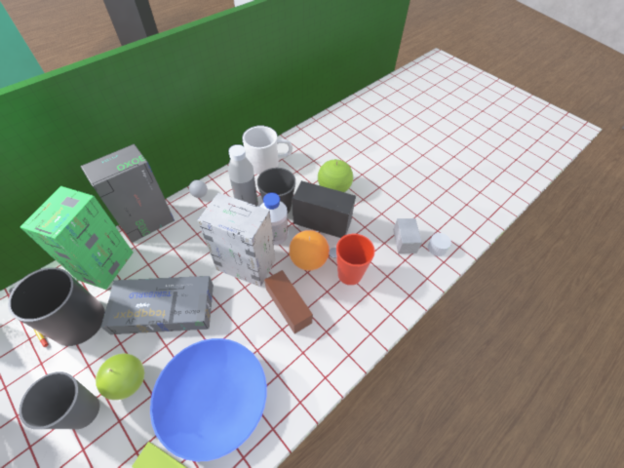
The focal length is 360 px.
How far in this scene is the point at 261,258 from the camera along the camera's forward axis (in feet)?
2.12

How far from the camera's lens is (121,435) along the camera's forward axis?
55.1 cm

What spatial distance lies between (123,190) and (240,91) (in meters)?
0.47

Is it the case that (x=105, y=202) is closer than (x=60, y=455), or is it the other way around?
(x=60, y=455)

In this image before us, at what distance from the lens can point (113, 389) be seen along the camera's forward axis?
0.54 m

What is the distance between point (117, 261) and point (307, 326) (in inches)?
15.26

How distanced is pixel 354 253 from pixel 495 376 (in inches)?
34.08

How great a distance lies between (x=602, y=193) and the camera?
5.630 feet

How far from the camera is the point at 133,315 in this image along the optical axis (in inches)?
24.46

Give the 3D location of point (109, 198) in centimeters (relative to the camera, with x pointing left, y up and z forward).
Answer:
(36.2, 6.4, 64.6)

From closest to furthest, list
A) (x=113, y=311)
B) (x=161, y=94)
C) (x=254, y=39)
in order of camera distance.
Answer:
(x=113, y=311)
(x=161, y=94)
(x=254, y=39)

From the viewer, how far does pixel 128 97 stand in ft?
2.55

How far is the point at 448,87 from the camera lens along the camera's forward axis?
1109 millimetres

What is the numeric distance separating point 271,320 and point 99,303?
313 millimetres

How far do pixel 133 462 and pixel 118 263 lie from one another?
0.35 metres

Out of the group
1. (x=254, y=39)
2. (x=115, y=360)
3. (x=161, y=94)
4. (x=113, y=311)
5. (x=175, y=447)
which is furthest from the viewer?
(x=254, y=39)

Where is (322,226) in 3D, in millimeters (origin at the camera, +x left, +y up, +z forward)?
(-22, 15, 761)

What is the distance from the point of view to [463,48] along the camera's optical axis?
2.46m

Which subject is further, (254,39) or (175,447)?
(254,39)

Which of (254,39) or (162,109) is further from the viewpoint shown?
(254,39)

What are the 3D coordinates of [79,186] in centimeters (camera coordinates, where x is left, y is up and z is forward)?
(53.3, 10.8, 82.6)

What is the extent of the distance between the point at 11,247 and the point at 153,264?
0.36 m

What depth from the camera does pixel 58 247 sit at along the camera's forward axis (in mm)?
574
